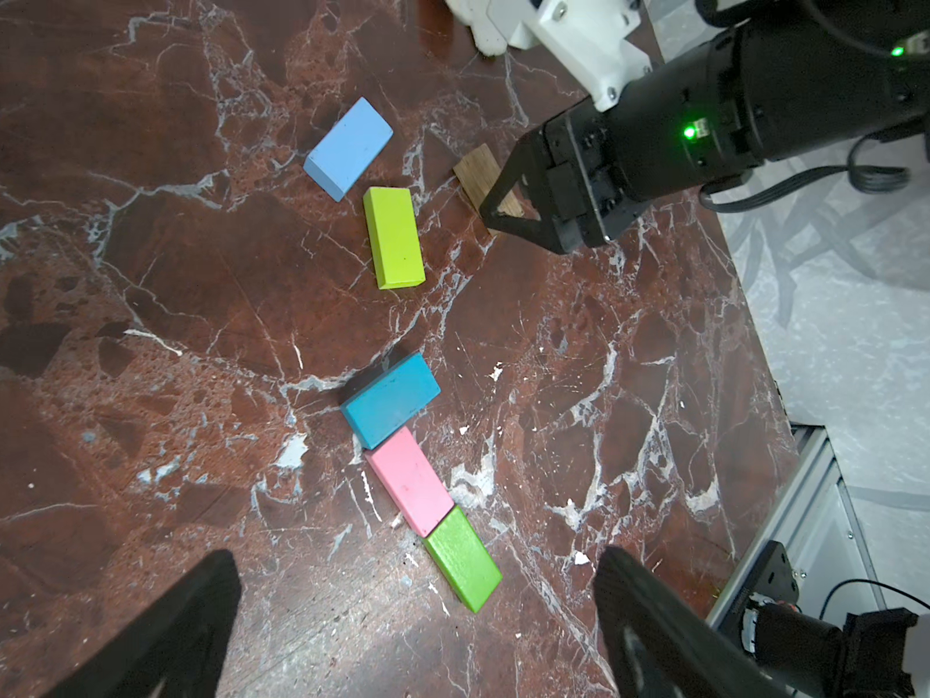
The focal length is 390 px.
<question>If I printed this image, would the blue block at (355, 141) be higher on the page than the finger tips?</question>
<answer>Yes.</answer>
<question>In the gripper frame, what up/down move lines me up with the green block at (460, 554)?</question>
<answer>Down 13.7 cm.</answer>
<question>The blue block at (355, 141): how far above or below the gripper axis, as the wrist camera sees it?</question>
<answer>Up 8.5 cm.</answer>
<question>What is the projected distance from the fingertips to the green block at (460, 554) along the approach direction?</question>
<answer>10.6 cm.</answer>
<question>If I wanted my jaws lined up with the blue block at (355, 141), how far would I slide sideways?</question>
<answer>Left 4.0 cm.</answer>
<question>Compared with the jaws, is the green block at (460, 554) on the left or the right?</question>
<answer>Right.</answer>
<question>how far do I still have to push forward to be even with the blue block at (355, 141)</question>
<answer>22.0 cm.</answer>
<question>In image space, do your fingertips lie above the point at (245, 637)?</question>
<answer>Yes.</answer>
